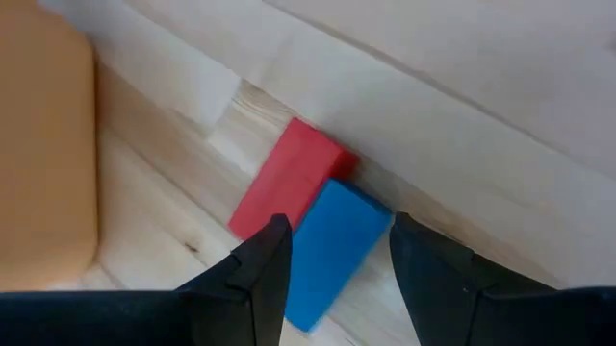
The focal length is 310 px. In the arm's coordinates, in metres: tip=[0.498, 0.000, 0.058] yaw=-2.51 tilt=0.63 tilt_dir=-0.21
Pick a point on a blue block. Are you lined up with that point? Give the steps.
Blue block: pixel (332, 250)
Where the gripper would land, going straight down: (354, 227)
Gap right in the image ≈ -0.009 m
Gap up in the image ≈ -0.009 m
Image right, in the arm's axes = (cos(yaw), sin(yaw)) = (cos(-2.51), sin(-2.51)) = (-0.807, -0.590)
Image up, in the arm's axes = (-sin(yaw), cos(yaw)) = (0.590, -0.807)
Move = gap right · image right + gap up · image up = -0.009 · (-0.807, -0.590) + (-0.009) · (0.590, -0.807) = (0.002, 0.013) m
New position = tip + move = (0.498, 0.000) + (0.002, 0.013) = (0.500, 0.013) m
Distance to move = √(0.002² + 0.013²) = 0.013 m
Lined up (within 0.02 m)? 0.013 < 0.02, so yes
